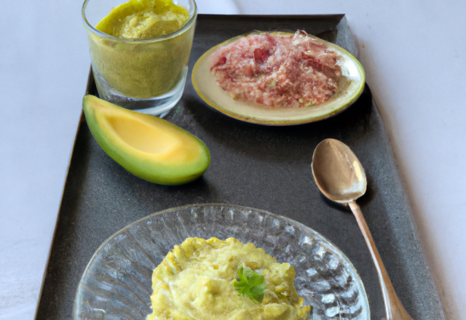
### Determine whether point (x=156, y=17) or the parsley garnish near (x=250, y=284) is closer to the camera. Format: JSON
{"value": "parsley garnish near (x=250, y=284)"}

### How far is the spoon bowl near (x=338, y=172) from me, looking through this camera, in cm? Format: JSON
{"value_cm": 55.2}

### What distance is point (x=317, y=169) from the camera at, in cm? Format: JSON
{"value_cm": 55.2}

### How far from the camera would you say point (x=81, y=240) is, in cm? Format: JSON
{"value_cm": 50.1}

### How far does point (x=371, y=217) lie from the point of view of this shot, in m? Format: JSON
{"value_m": 0.528}

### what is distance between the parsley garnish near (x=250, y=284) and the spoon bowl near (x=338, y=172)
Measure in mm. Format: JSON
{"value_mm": 164}

